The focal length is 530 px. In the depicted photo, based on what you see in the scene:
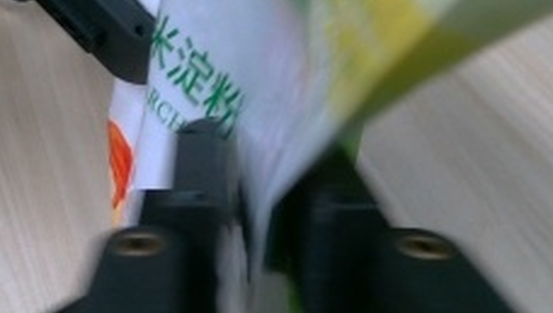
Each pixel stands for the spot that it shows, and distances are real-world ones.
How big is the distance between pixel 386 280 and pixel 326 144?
0.03m

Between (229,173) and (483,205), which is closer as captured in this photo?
(229,173)

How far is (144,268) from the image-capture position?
6.5 centimetres

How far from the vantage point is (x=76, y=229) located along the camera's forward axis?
21.0 cm

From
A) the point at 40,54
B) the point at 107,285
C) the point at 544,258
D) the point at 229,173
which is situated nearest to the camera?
the point at 107,285

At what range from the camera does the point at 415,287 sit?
68 millimetres

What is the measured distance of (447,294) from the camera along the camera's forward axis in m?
0.07

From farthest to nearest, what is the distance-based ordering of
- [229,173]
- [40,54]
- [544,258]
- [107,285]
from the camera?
1. [40,54]
2. [544,258]
3. [229,173]
4. [107,285]

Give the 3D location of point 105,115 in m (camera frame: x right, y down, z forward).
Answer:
(-0.082, -0.020, 0.243)

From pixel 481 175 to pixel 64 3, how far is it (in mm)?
169

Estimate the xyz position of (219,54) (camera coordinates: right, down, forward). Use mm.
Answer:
(-13, -22, 114)

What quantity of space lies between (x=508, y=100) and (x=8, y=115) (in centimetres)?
23.0

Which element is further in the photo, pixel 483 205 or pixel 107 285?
pixel 483 205

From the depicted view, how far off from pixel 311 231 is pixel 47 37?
0.24 meters

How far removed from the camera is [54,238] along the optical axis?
0.683 ft

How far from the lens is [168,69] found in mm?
133

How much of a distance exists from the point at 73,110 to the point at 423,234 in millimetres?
206

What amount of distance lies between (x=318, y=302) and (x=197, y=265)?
19mm

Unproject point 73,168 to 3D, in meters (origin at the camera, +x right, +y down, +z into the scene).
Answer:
(-0.091, 0.006, 0.226)

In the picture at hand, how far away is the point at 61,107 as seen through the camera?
0.805 feet

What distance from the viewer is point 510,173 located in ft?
0.73

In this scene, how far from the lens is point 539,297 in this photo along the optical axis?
19.6 centimetres
